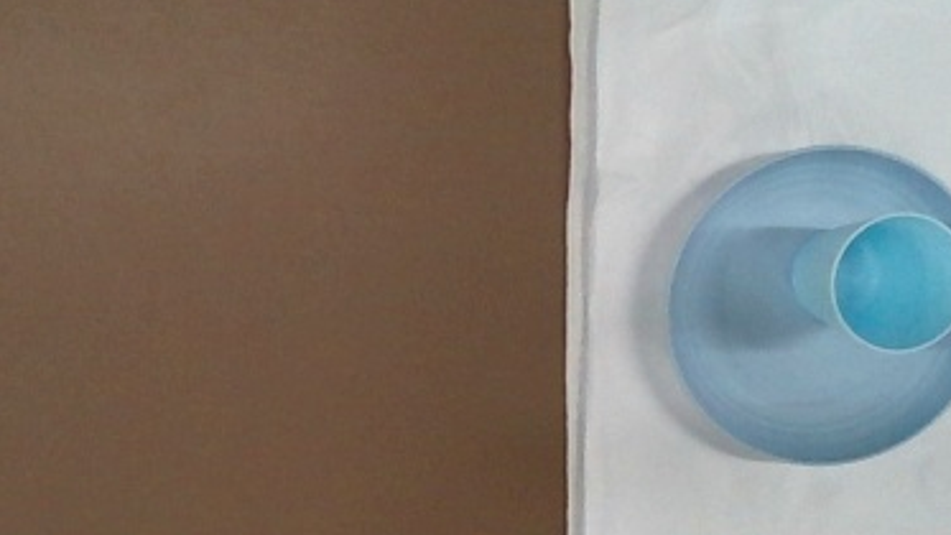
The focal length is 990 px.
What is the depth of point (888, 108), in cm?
60.7
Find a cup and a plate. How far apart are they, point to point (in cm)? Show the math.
Cup: pixel (888, 276), depth ≈ 58.4 cm
Plate: pixel (786, 383), depth ≈ 62.4 cm
Gap in the image plane ≈ 8.0 cm
Depth gap = 62.4 − 58.4 = 4.0 cm
Distance = √(gap in the image plane² + depth gap²) = √(8.0² + 4.0²) = 8.9 cm
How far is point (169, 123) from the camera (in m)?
0.63
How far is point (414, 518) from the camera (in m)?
0.66
